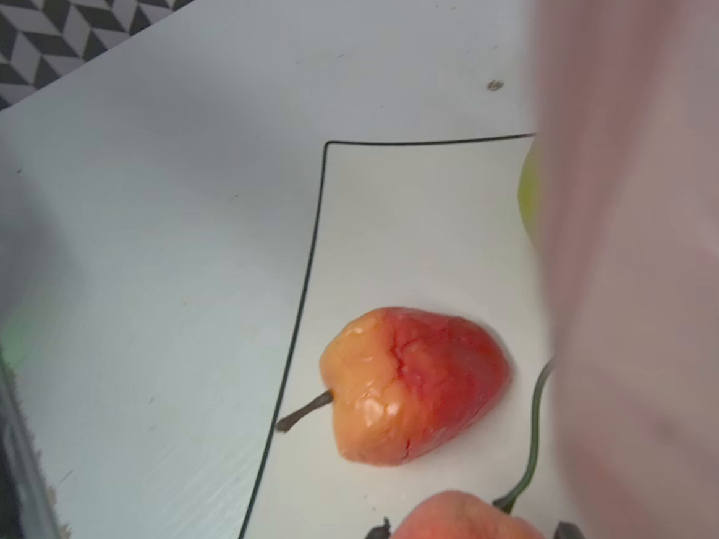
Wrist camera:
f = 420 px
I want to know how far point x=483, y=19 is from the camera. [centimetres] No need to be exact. 32 cm
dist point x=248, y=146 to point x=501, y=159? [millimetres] 175 mm
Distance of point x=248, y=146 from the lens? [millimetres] 314 mm
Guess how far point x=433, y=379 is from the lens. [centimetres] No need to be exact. 14 cm
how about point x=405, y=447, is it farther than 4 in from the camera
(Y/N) Y
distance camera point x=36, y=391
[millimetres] 249 mm
